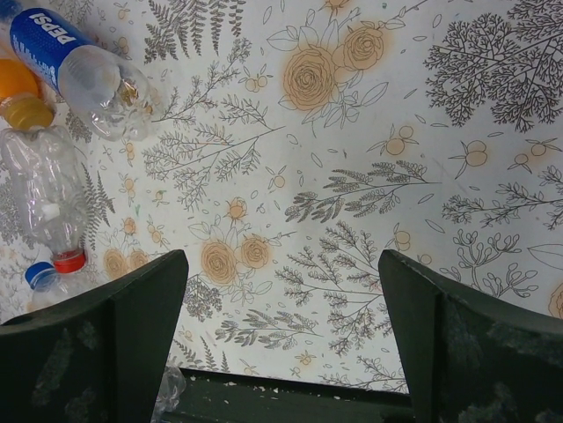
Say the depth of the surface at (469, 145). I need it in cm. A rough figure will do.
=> 20 cm.
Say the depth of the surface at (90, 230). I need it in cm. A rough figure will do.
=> 39 cm.
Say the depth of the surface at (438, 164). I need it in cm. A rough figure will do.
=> 21 cm.
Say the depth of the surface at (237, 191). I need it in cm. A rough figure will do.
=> 29 cm.
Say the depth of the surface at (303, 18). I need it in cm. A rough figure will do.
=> 24 cm.
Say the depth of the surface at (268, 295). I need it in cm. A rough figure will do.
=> 29 cm.
